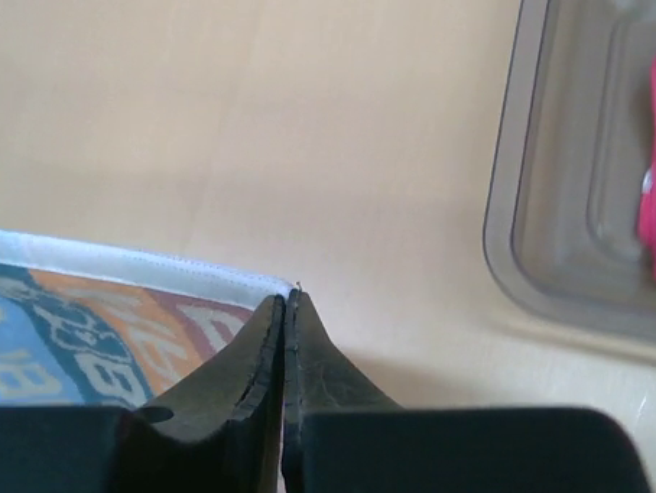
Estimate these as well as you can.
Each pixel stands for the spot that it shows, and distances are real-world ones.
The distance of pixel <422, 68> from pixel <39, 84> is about fourteen inches.
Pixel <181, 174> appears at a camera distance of eighteen inches.
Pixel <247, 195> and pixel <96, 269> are nine inches apart.
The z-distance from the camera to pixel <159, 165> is eighteen inches.
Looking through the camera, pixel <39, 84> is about twenty inches away.
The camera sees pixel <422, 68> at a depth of seventeen inches.
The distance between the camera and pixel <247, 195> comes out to seventeen inches.
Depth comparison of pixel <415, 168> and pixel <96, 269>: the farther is pixel <415, 168>.
